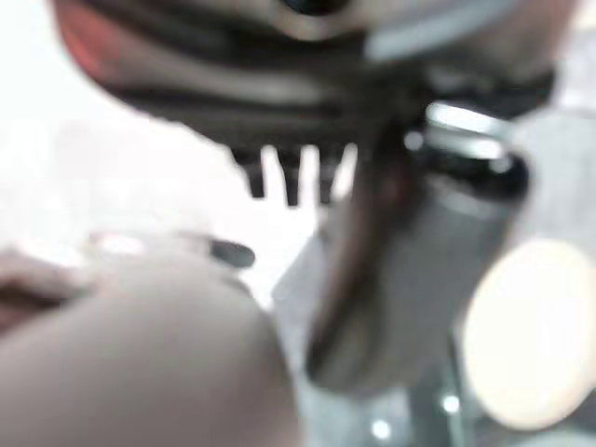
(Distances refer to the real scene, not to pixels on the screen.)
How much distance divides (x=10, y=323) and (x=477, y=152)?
13.0cm

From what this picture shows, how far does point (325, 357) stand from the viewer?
0.079 m

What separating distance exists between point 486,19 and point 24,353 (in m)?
0.101

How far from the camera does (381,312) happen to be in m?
0.061

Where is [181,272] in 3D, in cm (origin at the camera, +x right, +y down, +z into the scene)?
(-3.4, 1.0, 7.4)

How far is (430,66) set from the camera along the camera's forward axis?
39 millimetres

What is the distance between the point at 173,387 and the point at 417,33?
0.265ft

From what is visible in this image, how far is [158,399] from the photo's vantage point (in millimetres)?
61

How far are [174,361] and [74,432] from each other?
0.021 metres

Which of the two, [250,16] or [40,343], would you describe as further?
[40,343]

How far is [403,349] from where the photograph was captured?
0.064 metres

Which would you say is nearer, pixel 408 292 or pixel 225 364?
pixel 408 292

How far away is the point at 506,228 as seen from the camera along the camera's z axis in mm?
44

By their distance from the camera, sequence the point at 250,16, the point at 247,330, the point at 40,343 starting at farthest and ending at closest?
the point at 247,330 > the point at 40,343 > the point at 250,16

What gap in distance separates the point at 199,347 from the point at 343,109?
0.220 feet

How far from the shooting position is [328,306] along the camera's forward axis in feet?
0.239

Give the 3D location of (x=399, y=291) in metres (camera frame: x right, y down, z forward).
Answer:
(0.017, 0.011, 0.055)

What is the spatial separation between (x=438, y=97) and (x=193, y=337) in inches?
2.97

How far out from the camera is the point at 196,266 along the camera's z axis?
3.24 inches

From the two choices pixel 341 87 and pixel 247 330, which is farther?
pixel 247 330

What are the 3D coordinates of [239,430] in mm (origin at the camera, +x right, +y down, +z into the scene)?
(-19, 52, 75)

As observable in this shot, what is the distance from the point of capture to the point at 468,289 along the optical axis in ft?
0.170

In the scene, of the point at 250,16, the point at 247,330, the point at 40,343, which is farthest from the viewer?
the point at 247,330
